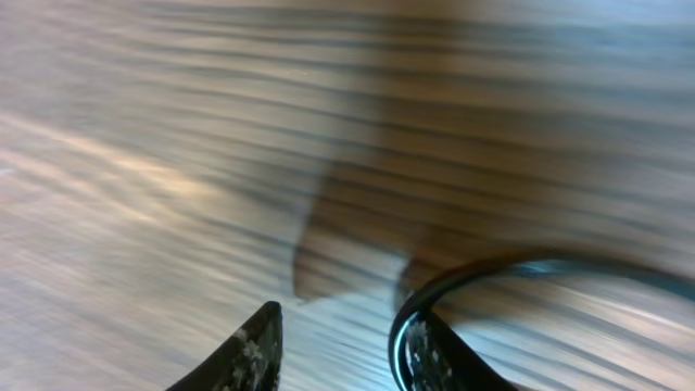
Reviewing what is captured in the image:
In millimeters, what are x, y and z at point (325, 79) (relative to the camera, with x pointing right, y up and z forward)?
(-5, 27, 81)

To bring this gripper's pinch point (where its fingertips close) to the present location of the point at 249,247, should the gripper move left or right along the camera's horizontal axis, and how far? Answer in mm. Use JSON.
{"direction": "left", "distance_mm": 28}

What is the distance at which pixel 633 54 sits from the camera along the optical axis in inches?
2.53

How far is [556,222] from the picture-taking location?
78 millimetres

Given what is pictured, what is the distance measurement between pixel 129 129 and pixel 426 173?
84 mm

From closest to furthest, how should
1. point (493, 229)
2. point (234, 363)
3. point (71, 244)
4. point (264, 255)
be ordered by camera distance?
point (234, 363) → point (493, 229) → point (264, 255) → point (71, 244)

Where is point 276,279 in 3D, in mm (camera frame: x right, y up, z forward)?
(-22, -25, 106)

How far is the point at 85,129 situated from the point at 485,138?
0.11m

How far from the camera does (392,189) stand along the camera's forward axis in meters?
0.09

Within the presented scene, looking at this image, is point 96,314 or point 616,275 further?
point 96,314

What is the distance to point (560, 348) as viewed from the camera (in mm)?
89

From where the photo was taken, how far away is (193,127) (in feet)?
0.31

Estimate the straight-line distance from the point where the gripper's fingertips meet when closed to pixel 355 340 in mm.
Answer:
14

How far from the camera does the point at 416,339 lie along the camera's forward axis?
0.272 ft

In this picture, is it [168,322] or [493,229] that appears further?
[168,322]

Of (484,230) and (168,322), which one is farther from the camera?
(168,322)

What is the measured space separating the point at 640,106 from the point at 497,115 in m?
0.03

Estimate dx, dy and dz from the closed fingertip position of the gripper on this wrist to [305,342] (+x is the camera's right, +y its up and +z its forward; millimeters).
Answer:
(-13, -12, 16)

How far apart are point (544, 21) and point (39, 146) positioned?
0.14 m

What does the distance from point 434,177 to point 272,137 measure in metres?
0.04

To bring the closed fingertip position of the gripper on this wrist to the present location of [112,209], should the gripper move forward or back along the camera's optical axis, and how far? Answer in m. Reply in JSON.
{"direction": "forward", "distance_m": 0.018}

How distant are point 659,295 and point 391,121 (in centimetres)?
7.2

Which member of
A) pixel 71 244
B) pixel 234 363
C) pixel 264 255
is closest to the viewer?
pixel 234 363

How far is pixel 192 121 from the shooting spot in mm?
94

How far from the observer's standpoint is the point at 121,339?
136 millimetres

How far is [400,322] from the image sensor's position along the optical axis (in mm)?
98

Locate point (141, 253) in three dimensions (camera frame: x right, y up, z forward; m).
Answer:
(-0.069, -0.019, 0.117)
